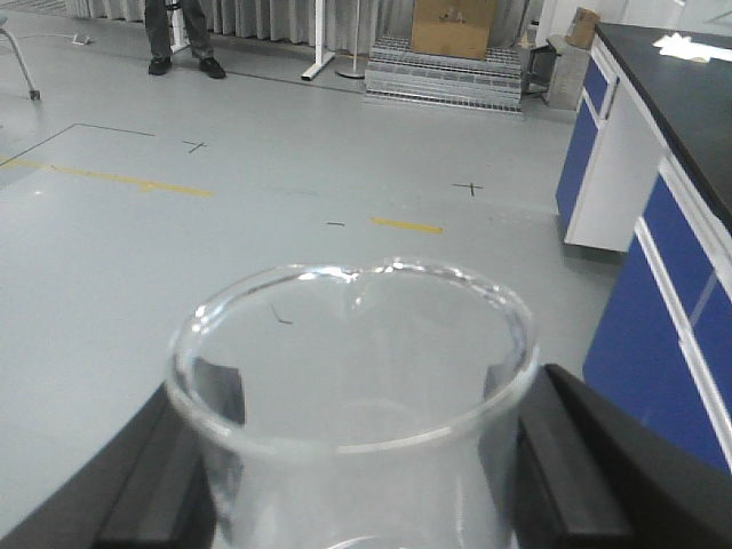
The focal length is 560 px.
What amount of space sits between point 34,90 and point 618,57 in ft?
9.603

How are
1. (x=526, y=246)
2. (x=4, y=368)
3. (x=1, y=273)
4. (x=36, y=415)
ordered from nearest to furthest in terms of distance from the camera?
(x=36, y=415) → (x=4, y=368) → (x=1, y=273) → (x=526, y=246)

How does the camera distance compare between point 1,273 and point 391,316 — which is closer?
point 391,316

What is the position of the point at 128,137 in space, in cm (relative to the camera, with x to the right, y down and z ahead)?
(-115.9, -57.4, 278.6)

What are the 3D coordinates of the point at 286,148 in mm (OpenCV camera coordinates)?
(-394, -534, 2823)

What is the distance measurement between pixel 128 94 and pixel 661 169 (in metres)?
3.003

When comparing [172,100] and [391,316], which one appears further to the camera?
[172,100]

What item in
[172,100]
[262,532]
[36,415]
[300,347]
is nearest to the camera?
[262,532]

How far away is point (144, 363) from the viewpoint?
1525 mm

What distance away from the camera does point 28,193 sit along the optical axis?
7.361ft

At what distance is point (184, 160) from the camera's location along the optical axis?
2.609 m

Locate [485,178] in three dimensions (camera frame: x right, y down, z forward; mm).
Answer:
(571, -361, 2689)

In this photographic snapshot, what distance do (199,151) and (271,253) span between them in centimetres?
95.5

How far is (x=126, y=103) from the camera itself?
317.4cm

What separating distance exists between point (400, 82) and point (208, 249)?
6.896 ft

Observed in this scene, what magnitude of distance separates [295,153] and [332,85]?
117.5 cm

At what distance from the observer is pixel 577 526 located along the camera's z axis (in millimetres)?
77

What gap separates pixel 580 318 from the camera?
1.825 metres

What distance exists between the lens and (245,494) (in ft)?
0.289

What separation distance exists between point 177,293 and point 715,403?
146.7cm

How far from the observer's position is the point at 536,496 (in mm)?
85

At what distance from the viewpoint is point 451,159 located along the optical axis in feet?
9.369
